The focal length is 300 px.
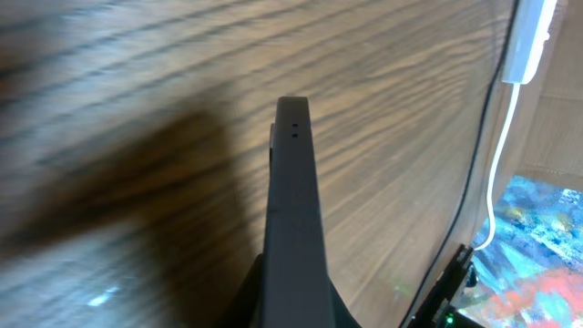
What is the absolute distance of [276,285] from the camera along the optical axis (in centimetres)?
5.4

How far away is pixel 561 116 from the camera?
65.4cm

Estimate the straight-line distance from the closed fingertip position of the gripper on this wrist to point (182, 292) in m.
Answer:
0.050

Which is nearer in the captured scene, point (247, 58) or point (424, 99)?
point (247, 58)

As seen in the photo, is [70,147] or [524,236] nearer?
[70,147]

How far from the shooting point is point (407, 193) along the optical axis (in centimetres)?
25.6

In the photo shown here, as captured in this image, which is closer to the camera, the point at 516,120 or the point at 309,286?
the point at 309,286

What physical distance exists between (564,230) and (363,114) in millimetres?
907

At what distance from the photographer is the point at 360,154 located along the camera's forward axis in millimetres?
180

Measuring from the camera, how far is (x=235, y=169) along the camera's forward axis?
0.382ft

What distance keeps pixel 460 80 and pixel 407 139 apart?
98 mm

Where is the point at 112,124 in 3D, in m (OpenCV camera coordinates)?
(-0.050, -0.011, 0.082)

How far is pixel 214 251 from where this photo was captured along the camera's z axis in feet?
0.396

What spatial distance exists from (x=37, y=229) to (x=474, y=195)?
1.705ft

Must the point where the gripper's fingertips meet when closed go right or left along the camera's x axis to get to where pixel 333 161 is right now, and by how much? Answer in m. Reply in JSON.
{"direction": "right", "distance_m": 0.024}

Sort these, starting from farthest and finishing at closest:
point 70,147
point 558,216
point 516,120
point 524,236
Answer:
point 524,236 > point 558,216 > point 516,120 > point 70,147

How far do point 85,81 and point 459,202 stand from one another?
44.4cm

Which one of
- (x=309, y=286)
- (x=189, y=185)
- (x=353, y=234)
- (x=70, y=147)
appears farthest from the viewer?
(x=353, y=234)

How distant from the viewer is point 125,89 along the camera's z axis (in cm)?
8.1

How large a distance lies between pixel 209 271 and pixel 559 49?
816 mm

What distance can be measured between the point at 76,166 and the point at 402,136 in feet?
0.640

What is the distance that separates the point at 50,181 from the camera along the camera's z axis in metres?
0.075

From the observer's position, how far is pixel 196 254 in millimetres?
115

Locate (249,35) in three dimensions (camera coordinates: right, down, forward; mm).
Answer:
(-15, -45, 103)

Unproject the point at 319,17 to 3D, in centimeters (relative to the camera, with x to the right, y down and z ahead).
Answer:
(1.1, -6.2, 12.4)

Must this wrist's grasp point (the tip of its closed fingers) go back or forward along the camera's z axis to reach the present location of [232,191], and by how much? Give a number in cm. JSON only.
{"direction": "forward", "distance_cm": 2.3}

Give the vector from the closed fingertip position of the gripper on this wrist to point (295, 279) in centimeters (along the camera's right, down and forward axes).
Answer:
(0.2, -1.2, -4.0)
